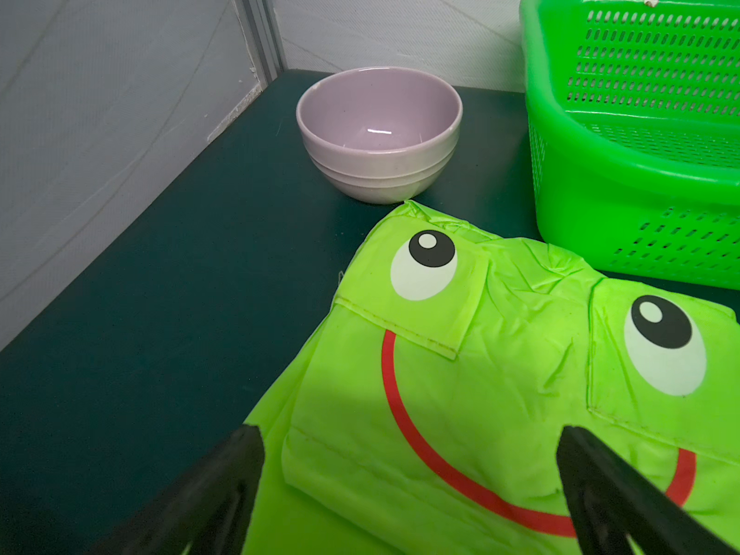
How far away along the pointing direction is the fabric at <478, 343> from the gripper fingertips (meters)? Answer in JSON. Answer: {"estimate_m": 0.063}
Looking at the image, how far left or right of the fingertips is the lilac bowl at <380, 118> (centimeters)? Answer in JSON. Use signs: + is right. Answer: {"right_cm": -2.7}
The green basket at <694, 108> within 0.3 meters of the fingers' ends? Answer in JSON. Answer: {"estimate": false}
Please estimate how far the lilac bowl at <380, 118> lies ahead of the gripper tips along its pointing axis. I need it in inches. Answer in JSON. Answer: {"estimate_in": 9.1}
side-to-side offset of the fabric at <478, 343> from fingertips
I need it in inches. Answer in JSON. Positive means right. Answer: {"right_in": 1.3}
